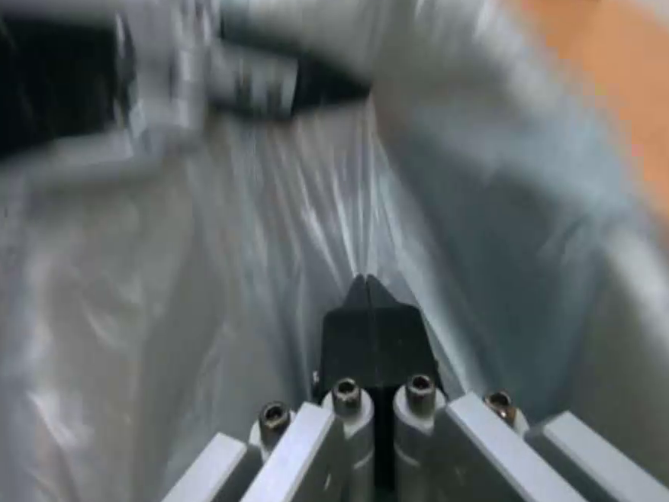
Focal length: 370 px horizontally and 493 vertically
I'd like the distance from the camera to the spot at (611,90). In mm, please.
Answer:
Roughly 265 mm from the viewpoint.
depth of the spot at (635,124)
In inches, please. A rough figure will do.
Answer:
Roughly 10 in.
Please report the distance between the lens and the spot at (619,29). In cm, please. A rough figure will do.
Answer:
Approximately 34 cm.
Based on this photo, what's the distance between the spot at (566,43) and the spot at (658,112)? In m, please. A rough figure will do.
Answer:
It comes to 0.08 m.
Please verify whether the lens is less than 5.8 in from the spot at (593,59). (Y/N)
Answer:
N
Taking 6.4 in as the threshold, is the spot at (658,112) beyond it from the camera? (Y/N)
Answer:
Y
